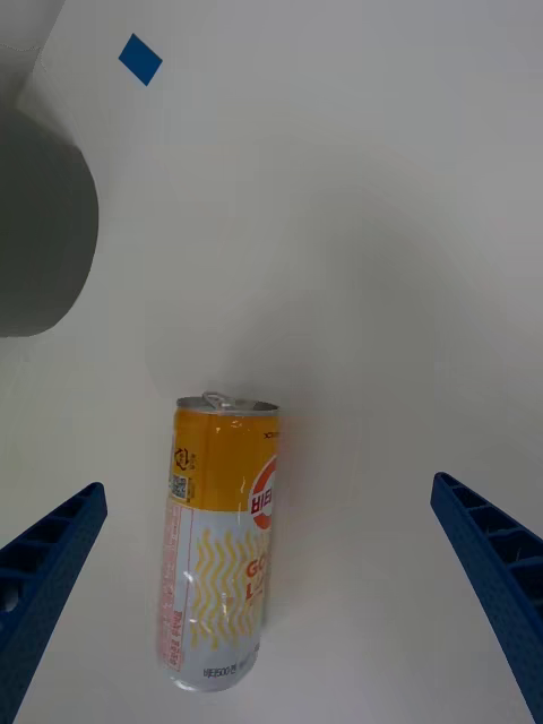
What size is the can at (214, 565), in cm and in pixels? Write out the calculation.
Real size ≈ 14.0 cm
Opposite edges: (204, 690), (228, 397)
Size in pixels = √((228 - 204)² + (690 - 397)²) = 294 px
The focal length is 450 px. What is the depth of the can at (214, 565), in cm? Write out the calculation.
Depth = focal length × real size / size in pixels = 450 × 14.0 / 294 = 21.4 cm
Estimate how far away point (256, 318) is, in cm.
24.9
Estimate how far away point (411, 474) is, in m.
0.209
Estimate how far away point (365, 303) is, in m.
0.221
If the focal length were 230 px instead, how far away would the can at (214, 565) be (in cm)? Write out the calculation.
Depth = focal length × real size / size in pixels = 230 × 14.0 / 294 = 11.0 cm
